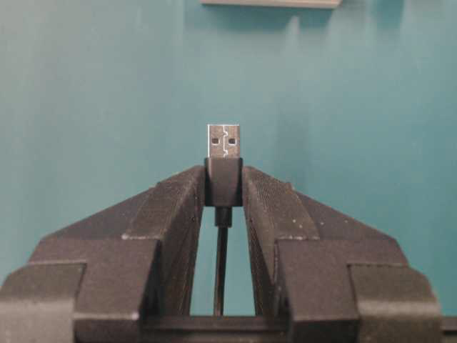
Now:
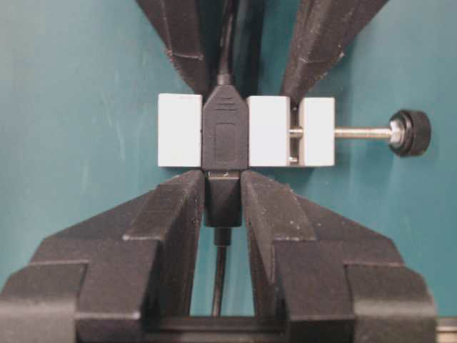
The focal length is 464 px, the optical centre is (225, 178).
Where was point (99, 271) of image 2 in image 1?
on the gripper
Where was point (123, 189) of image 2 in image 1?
[170, 21]
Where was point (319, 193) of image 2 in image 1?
[338, 30]
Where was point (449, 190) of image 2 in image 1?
[456, 31]
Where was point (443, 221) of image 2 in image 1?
[451, 58]
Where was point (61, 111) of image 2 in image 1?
out of view
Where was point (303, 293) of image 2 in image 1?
on the gripper
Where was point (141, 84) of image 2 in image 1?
out of view
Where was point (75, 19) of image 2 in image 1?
out of view
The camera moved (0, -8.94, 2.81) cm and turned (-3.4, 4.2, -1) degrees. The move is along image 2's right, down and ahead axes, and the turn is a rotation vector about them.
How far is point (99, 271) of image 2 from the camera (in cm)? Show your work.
Match in image 1: it moves with the camera, so can't triangulate
Estimated depth ≈ 7.2 cm
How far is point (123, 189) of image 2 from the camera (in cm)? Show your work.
Match in image 1: (170, 21)
Lens distortion: small
Corrected for the turn = (170, 21) rotated by (3.4, -4.2, 1) degrees = (137, -14)
Shift in y = -14 - 189 = -203 px
Pixels from centre = -14 - 178 = -192 px
Depth = (focal length × move down - pixels from centre × move ahead) / shift = (464 × (-8.94) - (-192) × 2.81) / (-203) = (-4148.16 - (-539.52)) / (-203) = -3608.64 / (-203) = 17.8 cm
